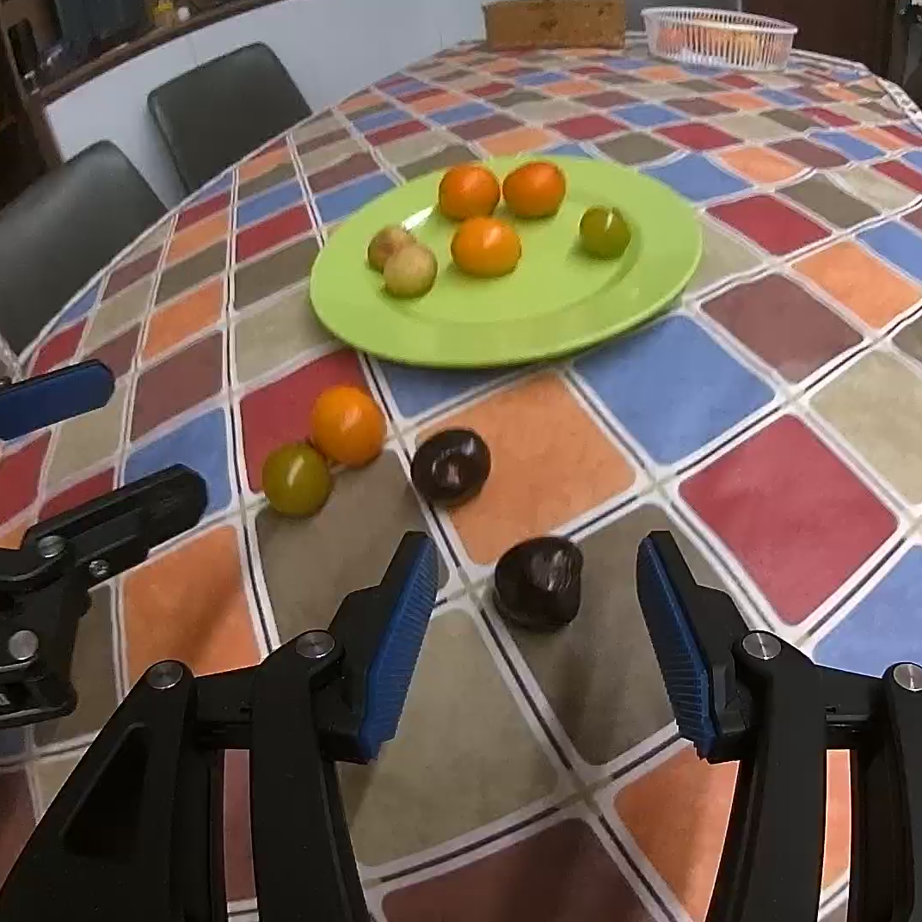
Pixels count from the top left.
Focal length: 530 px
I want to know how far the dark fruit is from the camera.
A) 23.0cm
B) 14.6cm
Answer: B) 14.6cm
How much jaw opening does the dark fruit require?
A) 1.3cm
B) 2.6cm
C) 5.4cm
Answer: B) 2.6cm
